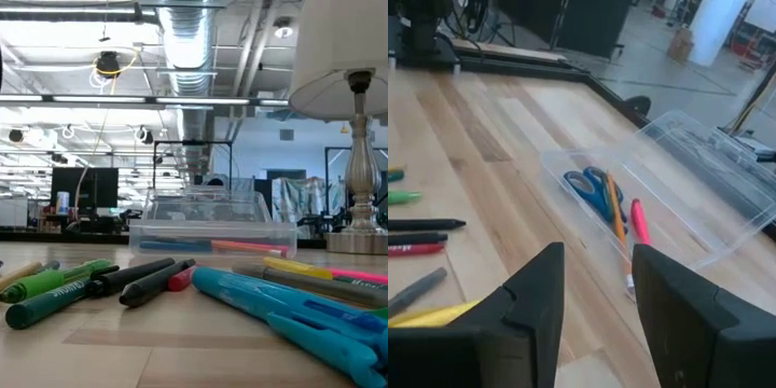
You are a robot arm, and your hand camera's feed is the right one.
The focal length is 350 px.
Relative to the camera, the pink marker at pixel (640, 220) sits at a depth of 415 mm.
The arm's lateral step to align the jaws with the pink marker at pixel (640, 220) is 75 mm to the right.
